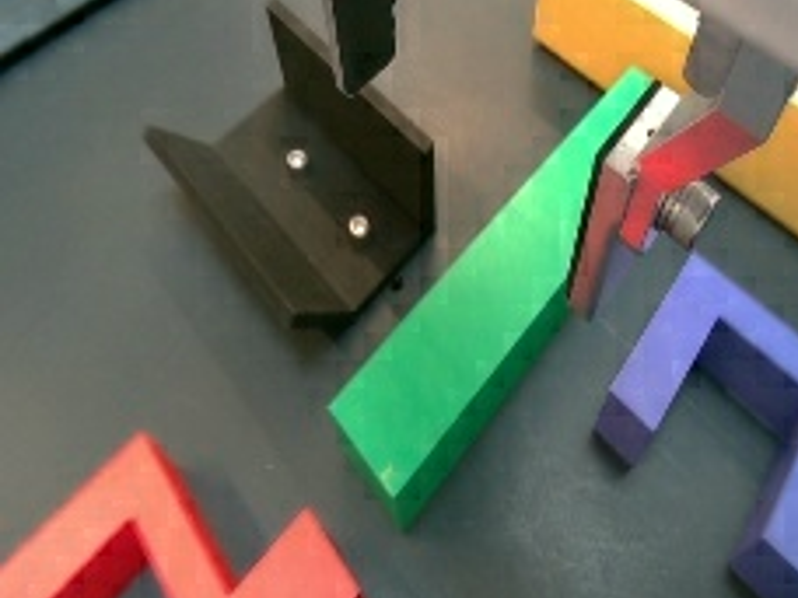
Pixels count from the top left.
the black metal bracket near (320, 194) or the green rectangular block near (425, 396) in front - the green rectangular block
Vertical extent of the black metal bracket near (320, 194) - 0.048 metres
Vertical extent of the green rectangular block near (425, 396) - 0.037 metres
